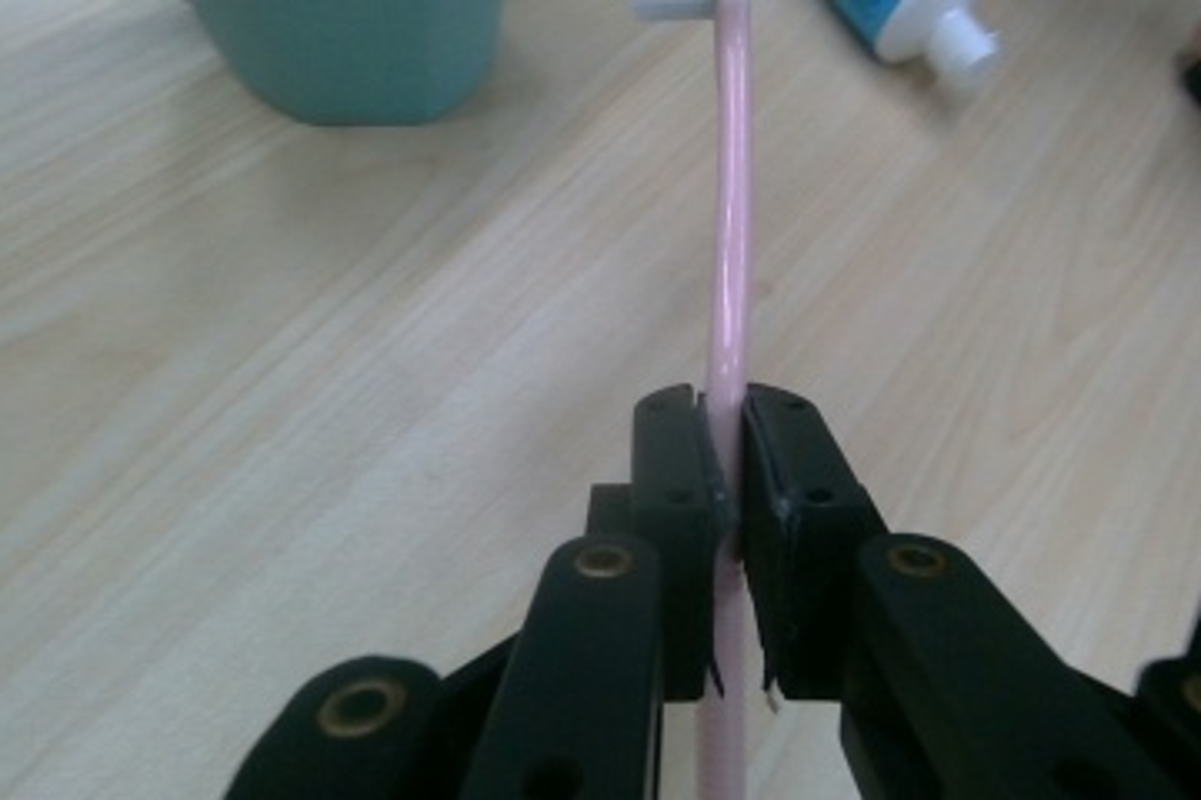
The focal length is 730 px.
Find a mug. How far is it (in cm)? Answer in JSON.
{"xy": [351, 61], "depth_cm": 16.3}
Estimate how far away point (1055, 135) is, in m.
0.257
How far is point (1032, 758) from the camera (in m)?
0.049
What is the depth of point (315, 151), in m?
0.181
